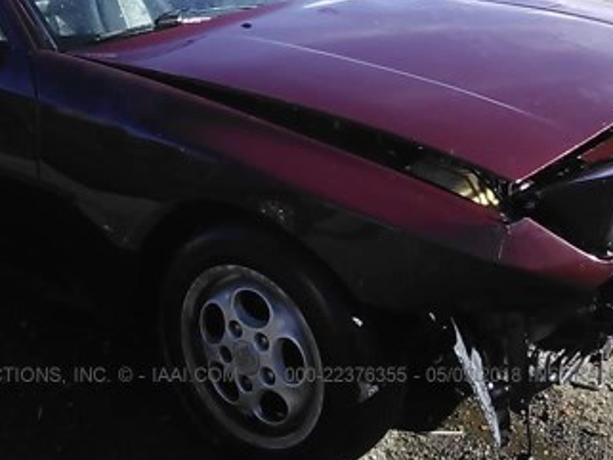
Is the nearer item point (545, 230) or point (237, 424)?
point (545, 230)

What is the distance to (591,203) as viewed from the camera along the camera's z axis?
248 centimetres

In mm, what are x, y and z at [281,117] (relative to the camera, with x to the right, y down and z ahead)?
(-67, -304, 2732)

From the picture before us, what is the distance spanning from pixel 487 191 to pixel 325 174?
403 millimetres

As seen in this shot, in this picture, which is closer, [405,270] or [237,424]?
[405,270]

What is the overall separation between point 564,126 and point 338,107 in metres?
0.60

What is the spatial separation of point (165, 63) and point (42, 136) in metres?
0.47

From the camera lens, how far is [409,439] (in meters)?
3.14

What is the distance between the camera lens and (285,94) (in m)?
2.77

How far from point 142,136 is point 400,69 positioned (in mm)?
766

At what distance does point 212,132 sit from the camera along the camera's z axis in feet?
9.02

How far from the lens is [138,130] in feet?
9.51

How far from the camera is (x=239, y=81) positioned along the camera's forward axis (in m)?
2.86

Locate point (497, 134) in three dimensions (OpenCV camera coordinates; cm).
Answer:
(49, -25, 261)

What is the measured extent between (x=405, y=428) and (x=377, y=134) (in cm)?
104

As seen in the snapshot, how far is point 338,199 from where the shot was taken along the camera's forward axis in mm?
2524

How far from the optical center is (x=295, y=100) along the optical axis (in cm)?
274

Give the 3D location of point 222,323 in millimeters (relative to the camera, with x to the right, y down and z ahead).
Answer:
(-239, 264, 2916)

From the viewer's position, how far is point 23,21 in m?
3.24

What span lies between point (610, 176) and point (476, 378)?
0.59m
